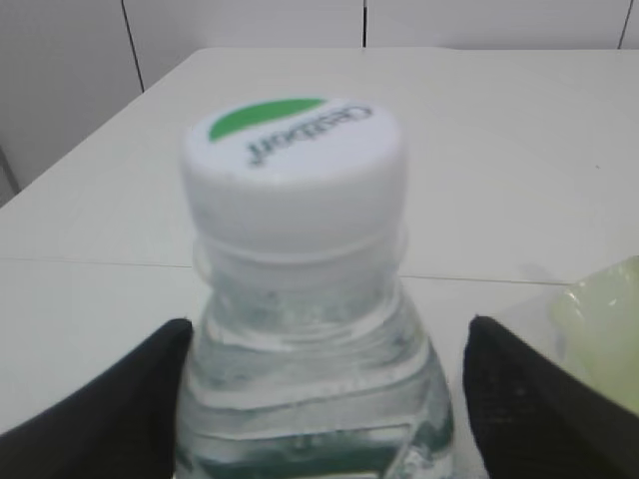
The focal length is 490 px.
I'm wondering how far the surface at (327, 215) is from the surface at (278, 98). (Unit: centimeters) Format: JSON
=> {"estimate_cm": 28.9}
The surface at (278, 98) — depth in centimeters? Format: JSON
=> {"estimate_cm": 61.1}
Determine whether the surface at (327, 215) is positioned farther from the camera than the surface at (509, 80). Format: JSON
=> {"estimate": false}
Which one is more distant from the lens: the surface at (150, 230) or the surface at (65, 462)? Format: JSON
=> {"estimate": "surface at (150, 230)"}
How far from the camera would you say the surface at (461, 145) is in centimeters? Format: JSON
=> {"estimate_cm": 49.4}
